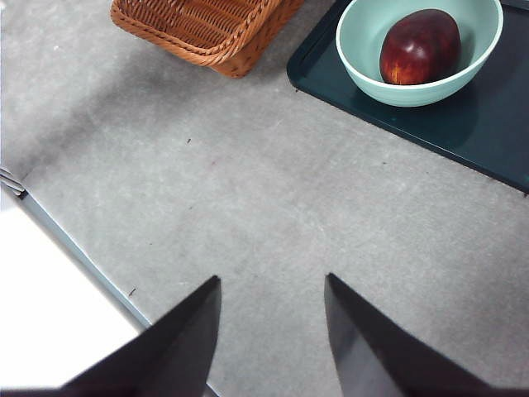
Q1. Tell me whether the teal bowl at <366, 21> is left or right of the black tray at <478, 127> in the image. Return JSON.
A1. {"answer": "left"}

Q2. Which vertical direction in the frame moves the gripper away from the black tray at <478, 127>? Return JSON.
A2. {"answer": "down"}

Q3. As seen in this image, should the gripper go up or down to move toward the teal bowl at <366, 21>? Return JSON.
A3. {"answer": "up"}

